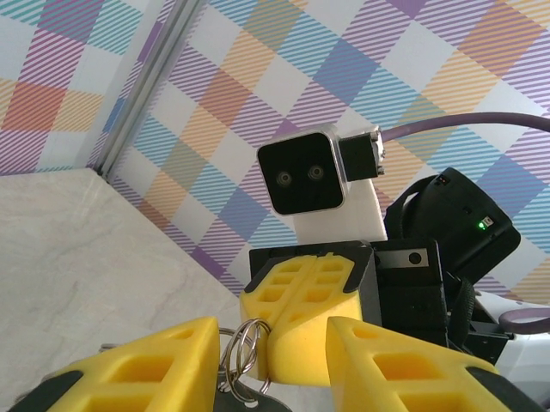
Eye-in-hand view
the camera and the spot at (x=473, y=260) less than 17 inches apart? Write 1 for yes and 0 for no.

1

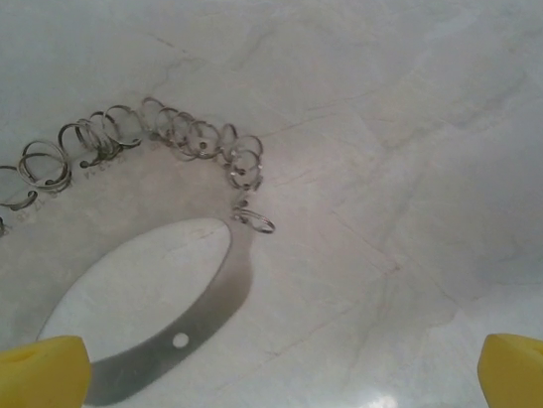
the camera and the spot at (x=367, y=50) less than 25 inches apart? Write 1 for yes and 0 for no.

1

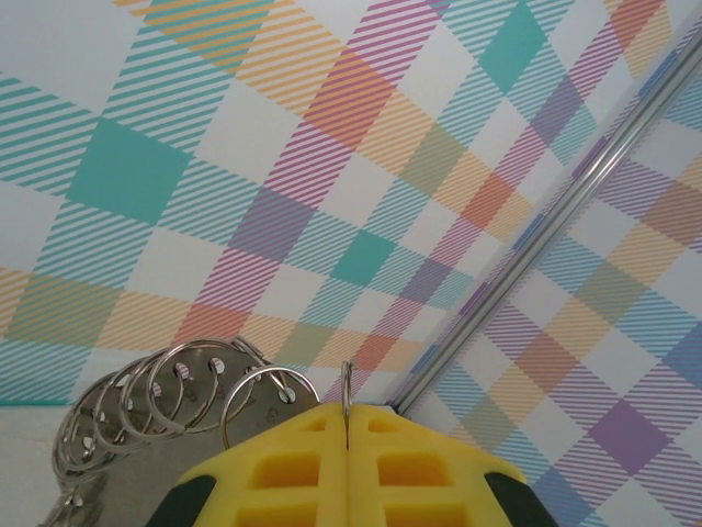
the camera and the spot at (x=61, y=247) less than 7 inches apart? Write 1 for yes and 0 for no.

0

